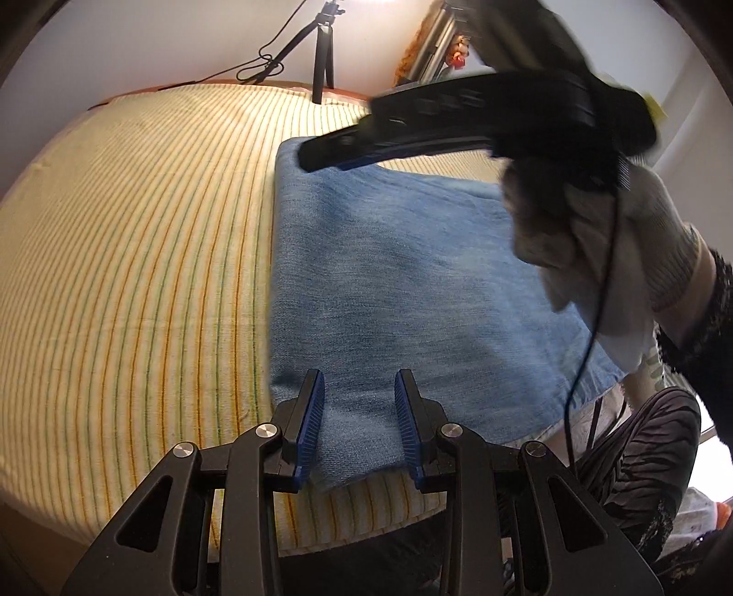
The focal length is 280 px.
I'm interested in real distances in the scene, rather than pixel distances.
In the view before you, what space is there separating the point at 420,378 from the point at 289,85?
55.2cm

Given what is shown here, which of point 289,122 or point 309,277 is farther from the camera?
point 289,122

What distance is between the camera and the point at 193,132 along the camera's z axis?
8.75 inches

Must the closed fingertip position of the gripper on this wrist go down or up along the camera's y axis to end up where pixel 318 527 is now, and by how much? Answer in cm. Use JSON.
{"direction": "down", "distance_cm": 7.1}

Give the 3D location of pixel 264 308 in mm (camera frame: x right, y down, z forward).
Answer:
(-55, 5, 149)

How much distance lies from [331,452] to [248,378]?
5.3cm

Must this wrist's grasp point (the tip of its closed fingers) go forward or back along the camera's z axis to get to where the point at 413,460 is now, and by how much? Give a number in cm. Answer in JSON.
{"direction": "back", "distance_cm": 5.5}

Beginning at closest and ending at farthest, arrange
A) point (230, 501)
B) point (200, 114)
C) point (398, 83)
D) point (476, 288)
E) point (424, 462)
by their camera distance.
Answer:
point (230, 501), point (424, 462), point (476, 288), point (200, 114), point (398, 83)

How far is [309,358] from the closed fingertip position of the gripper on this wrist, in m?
0.027

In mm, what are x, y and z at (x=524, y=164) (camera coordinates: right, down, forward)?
(58, -49, 82)

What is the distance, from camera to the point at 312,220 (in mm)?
175

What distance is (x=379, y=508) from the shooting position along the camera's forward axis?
11.2 cm

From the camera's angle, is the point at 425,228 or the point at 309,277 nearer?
the point at 309,277

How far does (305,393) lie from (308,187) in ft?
0.478

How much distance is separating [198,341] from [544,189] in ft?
0.548

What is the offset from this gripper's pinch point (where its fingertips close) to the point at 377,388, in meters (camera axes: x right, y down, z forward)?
(0.008, 0.010, 0.009)

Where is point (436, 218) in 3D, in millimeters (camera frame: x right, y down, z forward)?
(65, -73, 241)

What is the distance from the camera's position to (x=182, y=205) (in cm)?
16.7

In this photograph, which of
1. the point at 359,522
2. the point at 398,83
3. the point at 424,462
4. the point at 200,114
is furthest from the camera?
the point at 398,83

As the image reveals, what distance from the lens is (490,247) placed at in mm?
247

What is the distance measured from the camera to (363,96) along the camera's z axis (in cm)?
46.3

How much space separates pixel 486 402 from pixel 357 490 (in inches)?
3.71

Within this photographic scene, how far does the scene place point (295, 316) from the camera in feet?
0.458

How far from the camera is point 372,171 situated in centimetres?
24.9

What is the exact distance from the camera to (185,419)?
103 mm

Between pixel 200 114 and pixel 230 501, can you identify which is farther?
pixel 200 114

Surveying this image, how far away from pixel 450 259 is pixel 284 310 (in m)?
0.141
